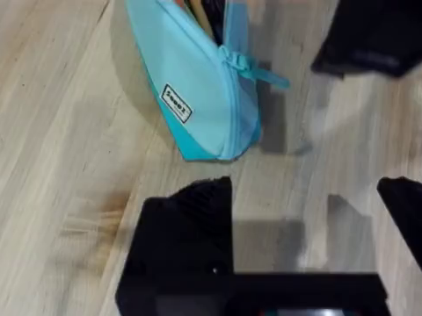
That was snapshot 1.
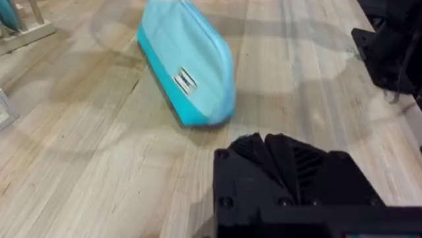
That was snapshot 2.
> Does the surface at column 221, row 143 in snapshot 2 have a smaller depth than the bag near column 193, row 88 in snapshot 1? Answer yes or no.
No.
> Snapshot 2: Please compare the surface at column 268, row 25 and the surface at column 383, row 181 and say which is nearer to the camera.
The surface at column 383, row 181.
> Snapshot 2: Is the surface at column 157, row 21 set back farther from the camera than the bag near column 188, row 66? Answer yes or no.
Yes.
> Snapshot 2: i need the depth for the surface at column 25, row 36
340 millimetres.
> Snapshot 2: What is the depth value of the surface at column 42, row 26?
355 millimetres.
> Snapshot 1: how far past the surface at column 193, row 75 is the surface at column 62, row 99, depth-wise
73 millimetres.
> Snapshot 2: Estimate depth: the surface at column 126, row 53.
372 millimetres.
